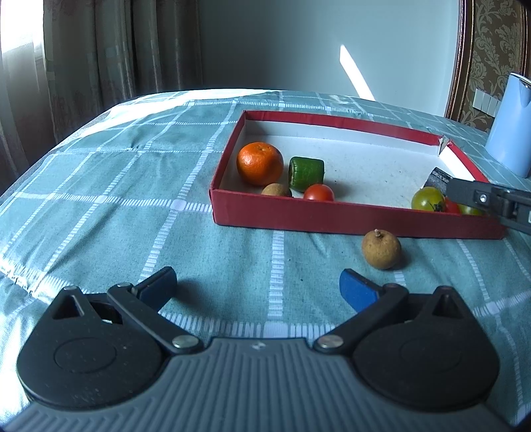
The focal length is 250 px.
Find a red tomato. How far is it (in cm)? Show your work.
Position in the image: (319, 192)
Edges: (305, 190), (333, 193)
Span in the image = √((333 − 305)² + (193 − 190)²) = 28 px
True span ≈ 2.3 cm
Distance = focal length × true span / span in the image = 250 × 2.3 / 28 = 20.5 cm
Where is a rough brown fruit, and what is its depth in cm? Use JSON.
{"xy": [380, 246], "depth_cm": 15.3}
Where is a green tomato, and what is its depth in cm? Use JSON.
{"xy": [428, 198], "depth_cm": 18.2}
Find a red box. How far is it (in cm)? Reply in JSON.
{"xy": [377, 165], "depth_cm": 27.6}
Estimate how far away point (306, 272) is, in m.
0.163
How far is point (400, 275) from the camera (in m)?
0.156
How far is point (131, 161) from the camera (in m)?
0.277
